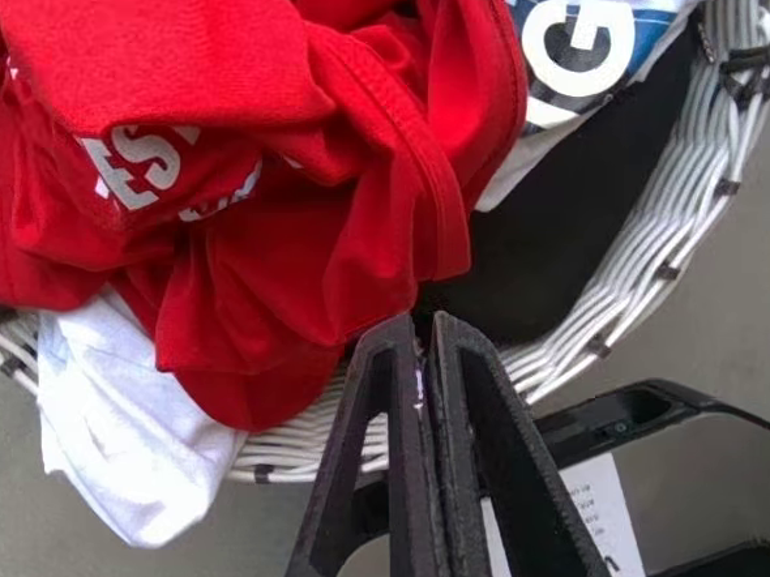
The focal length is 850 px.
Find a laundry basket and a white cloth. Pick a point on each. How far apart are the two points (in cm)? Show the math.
Laundry basket: at (753, 51), depth ≈ 34.1 cm
White cloth: at (144, 453), depth ≈ 35.7 cm
Difference across the image ≈ 30.0 cm
Depth difference = 35.7 − 34.1 = 1.6 cm
Distance = √(difference across the image² + depth difference²) = √(30.0² + 1.6²) = 30.0 cm
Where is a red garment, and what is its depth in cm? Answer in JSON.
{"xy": [236, 84], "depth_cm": 22.2}
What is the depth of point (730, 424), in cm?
49.2
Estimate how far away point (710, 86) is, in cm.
36.8
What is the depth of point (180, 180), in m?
0.235
